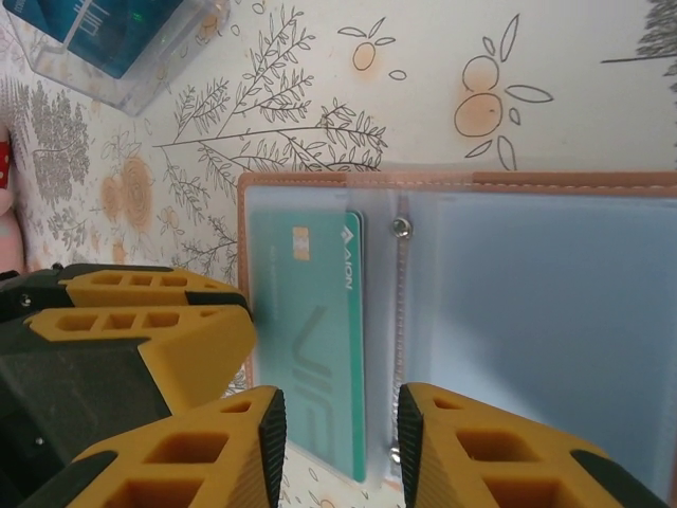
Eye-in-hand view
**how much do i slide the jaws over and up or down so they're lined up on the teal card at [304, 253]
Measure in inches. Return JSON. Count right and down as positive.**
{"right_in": -0.5, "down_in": -0.4}

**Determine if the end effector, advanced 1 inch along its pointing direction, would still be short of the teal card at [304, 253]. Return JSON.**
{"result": true}

